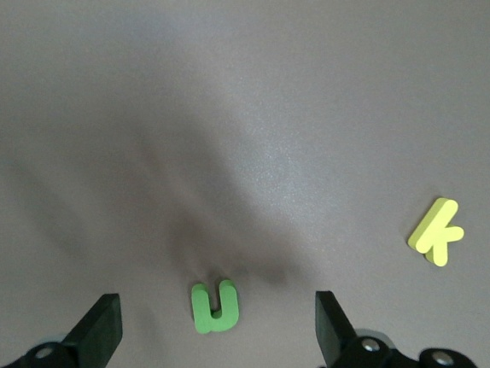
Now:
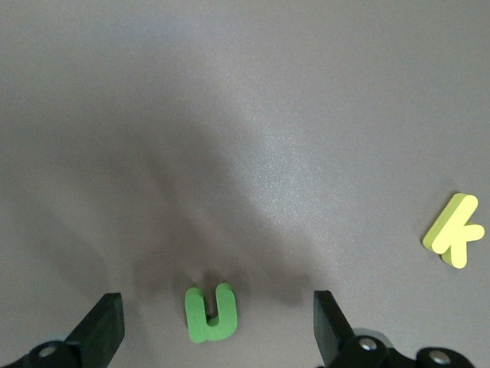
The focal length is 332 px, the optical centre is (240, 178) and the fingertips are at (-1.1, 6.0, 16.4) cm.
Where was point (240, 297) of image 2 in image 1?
[241, 292]
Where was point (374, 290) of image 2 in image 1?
[363, 286]
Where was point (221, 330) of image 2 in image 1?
[224, 322]
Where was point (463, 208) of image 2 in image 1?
[445, 212]
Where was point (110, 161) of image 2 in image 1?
[110, 156]
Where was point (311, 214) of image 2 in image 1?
[305, 217]
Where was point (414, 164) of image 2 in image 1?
[400, 171]
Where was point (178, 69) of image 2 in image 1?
[175, 66]
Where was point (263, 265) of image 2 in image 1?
[261, 263]
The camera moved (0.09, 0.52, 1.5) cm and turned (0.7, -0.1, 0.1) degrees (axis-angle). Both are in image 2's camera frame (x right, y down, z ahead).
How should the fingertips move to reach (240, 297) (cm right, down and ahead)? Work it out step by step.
Same point in image 1: (241, 292)
Lens distortion: small
Corrected for the turn = (241, 292) rotated by (-0.7, 0.1, -0.1) degrees = (242, 297)
Disparity in x = 242 − 240 = 2 px, too small to triangulate
Estimated depth ≈ 15.9 cm
Right of the camera = (x − centre x) × depth / focal length = (240 − 240) × 15.9 / 332 = 0.0 cm
Down from the camera = (y − centre y) × depth / focal length = (297 − 178) × 15.9 / 332 = 5.7 cm
Offset = (right, down, depth) − fingertips = (0.0, 5.7, 15.9) − (-1.1, 6.0, 16.4) = (1.1, -0.3, -0.5) cm
Between the fingers? yes
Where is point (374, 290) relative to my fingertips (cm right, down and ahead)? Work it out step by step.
Same point in image 1: (363, 286)
Lens distortion: small
Corrected for the turn = (363, 286) rotated by (-0.7, 0.1, -0.1) degrees = (364, 290)
Disparity in x = 364 − 374 = -10 px
Pixels from centre = 364 − 240 = 124 px
Depth = (focal length × move right − pixels from centre × move ahead) / disparity = (332 × 0.09 − 124 × 1.5) / (-10) = (29.88 − 186) / (-10) = -156.12 / (-10) = 15.6 cm
Right of the camera = (x − centre x) × depth / focal length = (374 − 240) × 15.6 / 332 = 6.3 cm
Down from the camera = (y − centre y) × depth / focal length = (290 − 178) × 15.6 / 332 = 5.3 cm
Offset = (right, down, depth) − fingertips = (6.3, 5.3, 15.6) − (-1.1, 6.0, 16.4) = (7.4, -0.7, -0.8) cm
Between the fingers? no
